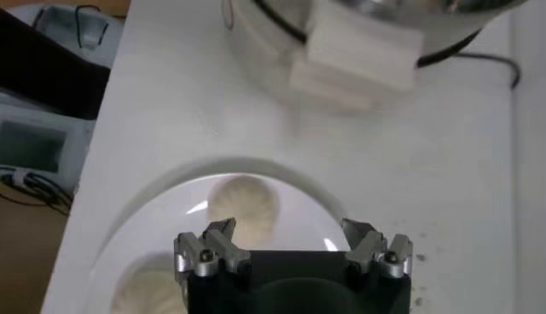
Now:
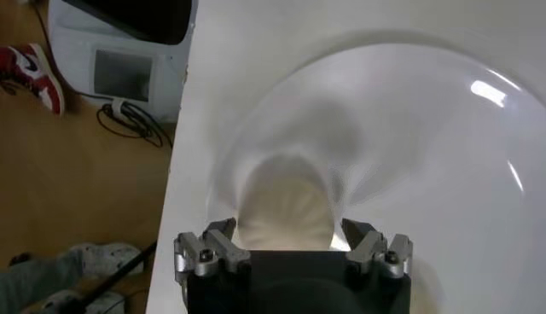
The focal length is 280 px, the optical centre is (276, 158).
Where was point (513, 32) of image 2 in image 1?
[319, 162]
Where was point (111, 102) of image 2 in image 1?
[12, 173]
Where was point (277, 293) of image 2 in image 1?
on the gripper
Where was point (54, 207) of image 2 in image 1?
out of view
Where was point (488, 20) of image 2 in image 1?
[303, 153]
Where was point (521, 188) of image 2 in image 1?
hidden
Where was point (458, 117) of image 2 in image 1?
[283, 221]
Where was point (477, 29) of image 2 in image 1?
[297, 159]
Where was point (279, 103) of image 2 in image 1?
[148, 214]
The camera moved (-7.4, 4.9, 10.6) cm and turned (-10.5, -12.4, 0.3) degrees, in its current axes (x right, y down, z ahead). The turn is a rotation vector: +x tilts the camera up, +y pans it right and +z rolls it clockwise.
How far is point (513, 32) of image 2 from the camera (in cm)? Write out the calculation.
Same point in image 1: (319, 162)
Lens distortion: small
With the camera's turn undone = (319, 162) rotated by (10.5, 12.4, -0.3) degrees = (385, 108)
Disparity in x = 385 - 513 = -128 px
Pixels from centre = 385 - 276 = 109 px
Depth = (focal length * move right - pixels from centre * move ahead) / disparity = (280 * (-7.4) - 109 * 10.6) / (-128) = (-2072 - 1155.4) / (-128) = -3227.4 / (-128) = 25.2 cm
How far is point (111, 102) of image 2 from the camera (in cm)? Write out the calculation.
Same point in image 1: (12, 173)
Lens distortion: small
With the camera's turn undone = (12, 173) rotated by (10.5, 12.4, -0.3) degrees = (107, 124)
Disparity in y = 124 - 102 = 22 px
Pixels from centre = 124 - 158 = -34 px
Depth = (focal length * move down - pixels from centre * move ahead) / disparity = (280 * 4.9 - (-34) * 10.6) / 22 = (1372 - (-360.4)) / 22 = 1732.4 / 22 = 78.7 cm
